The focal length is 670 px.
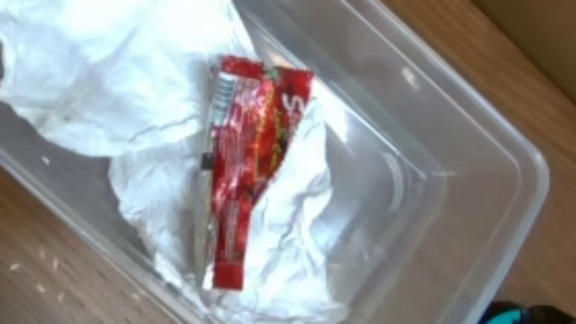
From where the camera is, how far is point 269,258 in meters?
0.411

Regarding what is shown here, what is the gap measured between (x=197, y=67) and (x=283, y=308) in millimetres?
154

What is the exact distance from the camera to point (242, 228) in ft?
1.243

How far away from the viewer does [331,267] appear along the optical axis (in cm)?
44.3

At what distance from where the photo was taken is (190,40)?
39.9 cm

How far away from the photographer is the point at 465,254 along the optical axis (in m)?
0.399

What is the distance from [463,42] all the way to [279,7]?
14.9 centimetres

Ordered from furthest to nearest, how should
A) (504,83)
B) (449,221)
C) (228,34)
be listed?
(504,83) > (449,221) > (228,34)

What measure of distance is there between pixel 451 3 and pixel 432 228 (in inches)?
6.45

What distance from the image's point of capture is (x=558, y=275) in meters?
0.512

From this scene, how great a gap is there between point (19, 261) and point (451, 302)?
23.9 centimetres

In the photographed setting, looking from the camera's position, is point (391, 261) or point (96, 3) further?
point (391, 261)

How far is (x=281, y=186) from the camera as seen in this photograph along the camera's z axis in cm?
40.7

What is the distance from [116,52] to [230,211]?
0.115m

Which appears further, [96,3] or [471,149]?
[471,149]

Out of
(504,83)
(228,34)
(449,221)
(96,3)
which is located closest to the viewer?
(96,3)

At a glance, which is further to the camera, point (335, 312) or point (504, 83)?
point (504, 83)

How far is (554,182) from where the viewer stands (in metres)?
0.517

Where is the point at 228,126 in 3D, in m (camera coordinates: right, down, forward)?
(-0.036, -0.021, 0.394)

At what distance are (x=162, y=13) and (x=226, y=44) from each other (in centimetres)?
4.3

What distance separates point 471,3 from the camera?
0.504 meters

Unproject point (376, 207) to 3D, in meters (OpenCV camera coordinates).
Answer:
(0.056, 0.029, 0.460)

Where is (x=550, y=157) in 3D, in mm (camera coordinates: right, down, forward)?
(187, -5, 517)
